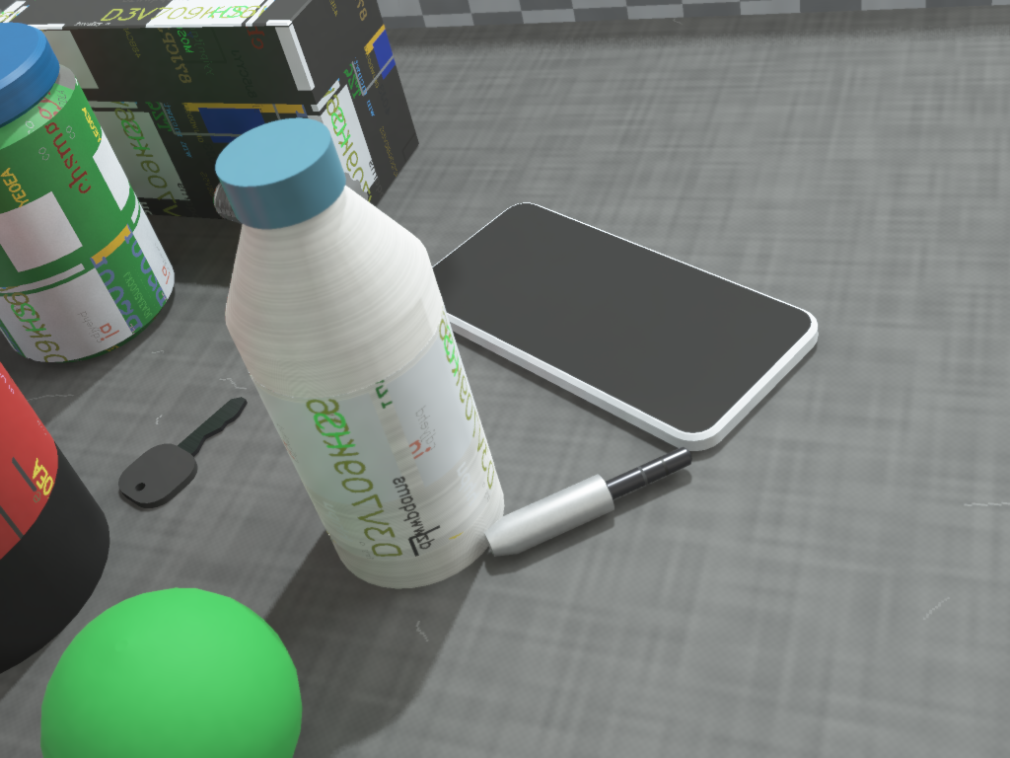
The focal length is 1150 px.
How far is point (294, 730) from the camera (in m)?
0.302
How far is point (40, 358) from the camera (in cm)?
48.1
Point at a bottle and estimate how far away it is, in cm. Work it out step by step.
Pixel: (355, 361)
Opposite edges: (261, 396), (444, 308)
Size in pixels = sqrt((444 - 261)**2 + (396 - 308)**2) = 203 px
True size ~ 5.6 cm
Depth = focal length * true size / size in pixels = 1150 * 5.6 / 203 = 31.7 cm
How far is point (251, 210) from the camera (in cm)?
28.4
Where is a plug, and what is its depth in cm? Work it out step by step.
Pixel: (575, 505)
Opposite edges: (488, 545), (689, 453)
Size in pixels = sqrt((689 - 488)**2 + (545 - 453)**2) = 221 px
True size ~ 7.1 cm
Depth = focal length * true size / size in pixels = 1150 * 7.1 / 221 = 36.9 cm
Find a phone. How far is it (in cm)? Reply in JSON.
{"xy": [621, 324], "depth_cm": 42.1}
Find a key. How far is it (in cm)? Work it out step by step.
Pixel: (173, 462)
Opposite edges: (130, 499), (246, 400)
Size in pixels = sqrt((246 - 130)**2 + (499 - 400)**2) = 153 px
True size ~ 5.7 cm
Depth = focal length * true size / size in pixels = 1150 * 5.7 / 153 = 42.8 cm
